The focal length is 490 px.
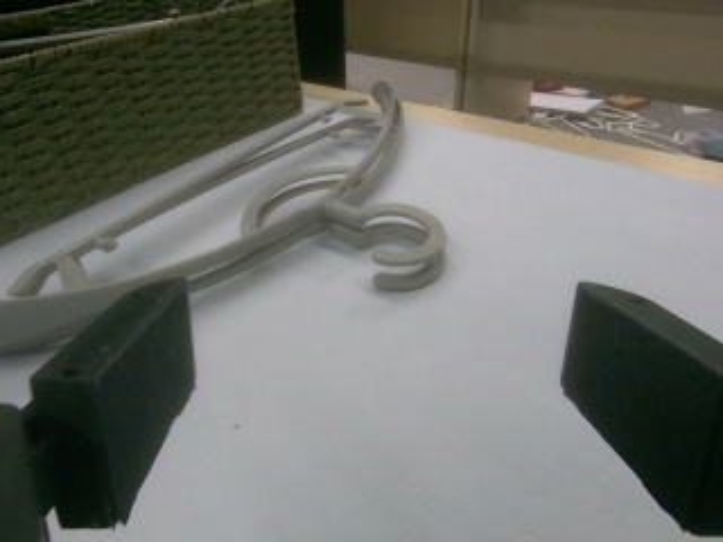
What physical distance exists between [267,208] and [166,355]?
0.291m

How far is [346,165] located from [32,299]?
25.0cm

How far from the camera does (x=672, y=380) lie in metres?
0.077

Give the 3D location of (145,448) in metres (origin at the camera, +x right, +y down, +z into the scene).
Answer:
(-0.034, 0.028, 0.075)

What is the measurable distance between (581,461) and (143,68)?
0.411 meters

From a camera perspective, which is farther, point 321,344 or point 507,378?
point 321,344

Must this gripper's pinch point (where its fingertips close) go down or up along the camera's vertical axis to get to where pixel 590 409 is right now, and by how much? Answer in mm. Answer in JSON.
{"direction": "down", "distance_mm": 20}

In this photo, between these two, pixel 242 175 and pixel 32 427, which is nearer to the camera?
pixel 32 427

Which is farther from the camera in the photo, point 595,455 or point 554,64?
point 554,64

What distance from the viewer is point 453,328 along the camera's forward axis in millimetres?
271

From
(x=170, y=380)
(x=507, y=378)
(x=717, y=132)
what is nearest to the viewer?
(x=170, y=380)

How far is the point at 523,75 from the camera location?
1.628m

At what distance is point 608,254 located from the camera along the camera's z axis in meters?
0.318

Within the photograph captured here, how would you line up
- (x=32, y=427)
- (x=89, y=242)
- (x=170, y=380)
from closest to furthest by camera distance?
1. (x=32, y=427)
2. (x=170, y=380)
3. (x=89, y=242)

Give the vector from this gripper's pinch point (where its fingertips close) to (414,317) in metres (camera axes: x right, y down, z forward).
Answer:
(0.027, 0.020, 0.165)

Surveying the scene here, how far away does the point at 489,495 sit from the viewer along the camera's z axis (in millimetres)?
196

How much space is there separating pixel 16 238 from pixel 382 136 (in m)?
0.302

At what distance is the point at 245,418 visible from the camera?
0.228 metres

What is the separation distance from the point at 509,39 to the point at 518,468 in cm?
166.3

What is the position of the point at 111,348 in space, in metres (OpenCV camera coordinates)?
(-0.036, 0.011, 0.069)

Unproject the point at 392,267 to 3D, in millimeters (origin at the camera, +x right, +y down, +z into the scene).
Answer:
(19, -2, 315)

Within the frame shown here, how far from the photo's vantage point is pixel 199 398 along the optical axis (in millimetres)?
238

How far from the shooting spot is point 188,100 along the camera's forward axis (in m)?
0.436

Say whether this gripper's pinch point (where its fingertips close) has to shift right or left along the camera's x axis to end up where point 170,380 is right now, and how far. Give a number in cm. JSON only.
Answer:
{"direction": "left", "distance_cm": 3.6}

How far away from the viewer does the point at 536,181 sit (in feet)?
1.298

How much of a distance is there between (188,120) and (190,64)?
4.9cm

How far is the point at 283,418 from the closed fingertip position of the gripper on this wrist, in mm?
136
